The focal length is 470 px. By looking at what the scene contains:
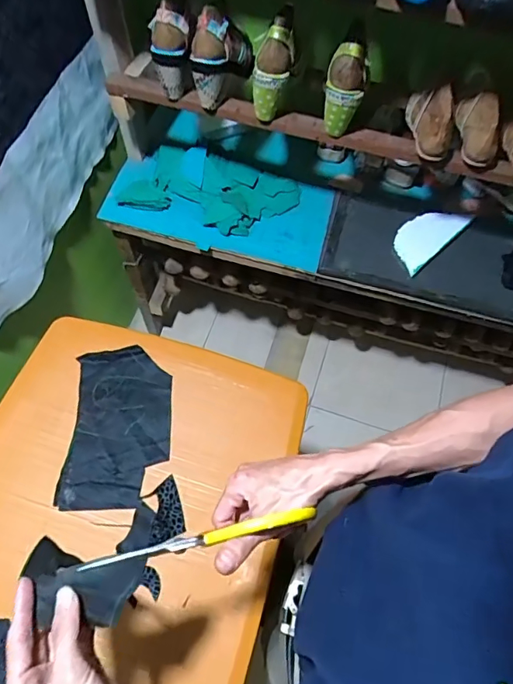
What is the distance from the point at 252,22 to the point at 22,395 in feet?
2.688

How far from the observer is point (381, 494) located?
46.1 centimetres

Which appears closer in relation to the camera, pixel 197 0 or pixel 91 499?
pixel 91 499

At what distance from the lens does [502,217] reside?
1160 millimetres

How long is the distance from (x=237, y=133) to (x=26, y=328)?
67.6 cm

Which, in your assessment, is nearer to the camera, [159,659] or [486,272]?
[159,659]

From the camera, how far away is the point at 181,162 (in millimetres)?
1085

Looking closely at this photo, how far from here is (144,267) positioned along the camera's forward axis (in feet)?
4.325

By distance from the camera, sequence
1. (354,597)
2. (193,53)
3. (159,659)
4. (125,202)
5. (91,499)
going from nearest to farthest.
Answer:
1. (354,597)
2. (159,659)
3. (91,499)
4. (193,53)
5. (125,202)

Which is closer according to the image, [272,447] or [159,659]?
[159,659]

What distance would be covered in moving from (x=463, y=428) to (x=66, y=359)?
628 millimetres

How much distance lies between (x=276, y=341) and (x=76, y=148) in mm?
909

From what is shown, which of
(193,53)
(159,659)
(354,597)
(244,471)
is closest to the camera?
(354,597)

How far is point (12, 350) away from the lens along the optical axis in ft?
3.521

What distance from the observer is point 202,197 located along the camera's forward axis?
3.529 feet

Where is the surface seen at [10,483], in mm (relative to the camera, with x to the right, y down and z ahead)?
(-379, 218, 727)

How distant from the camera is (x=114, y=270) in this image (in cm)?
126.8

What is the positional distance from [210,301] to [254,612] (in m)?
1.147

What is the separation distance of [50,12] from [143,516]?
864mm

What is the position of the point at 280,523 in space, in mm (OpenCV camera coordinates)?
(21, 157, 410)

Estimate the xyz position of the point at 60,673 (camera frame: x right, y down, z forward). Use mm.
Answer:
(-149, 252, 358)

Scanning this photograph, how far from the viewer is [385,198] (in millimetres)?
1131

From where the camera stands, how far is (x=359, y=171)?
115.6 cm
